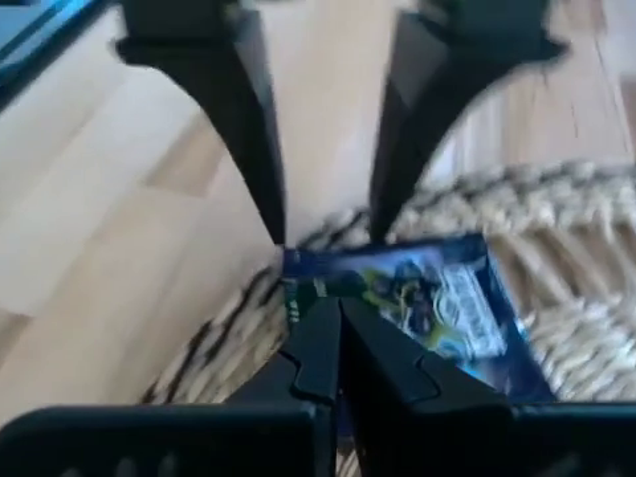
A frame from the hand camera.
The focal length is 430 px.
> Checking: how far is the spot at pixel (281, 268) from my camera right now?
15.9 centimetres
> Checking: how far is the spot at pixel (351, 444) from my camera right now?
12.4 centimetres
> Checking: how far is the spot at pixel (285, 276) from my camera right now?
15.4 centimetres
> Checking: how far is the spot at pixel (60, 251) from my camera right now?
16.9 centimetres
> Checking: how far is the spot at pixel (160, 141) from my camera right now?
20.6 centimetres
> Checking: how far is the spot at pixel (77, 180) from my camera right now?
19.3 centimetres
